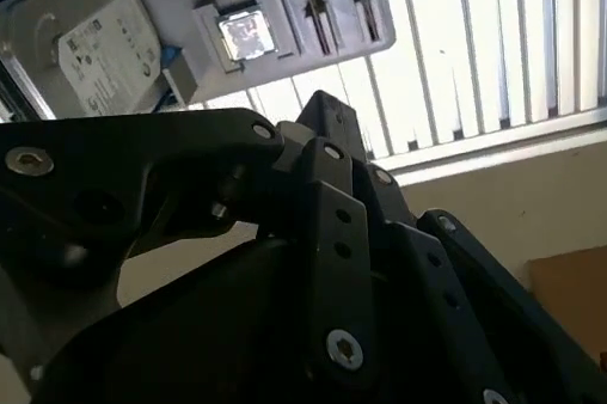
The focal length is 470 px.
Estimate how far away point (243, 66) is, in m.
0.364
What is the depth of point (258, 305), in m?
0.073
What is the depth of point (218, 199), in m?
0.106
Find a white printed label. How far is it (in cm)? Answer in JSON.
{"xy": [110, 55], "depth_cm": 28.7}
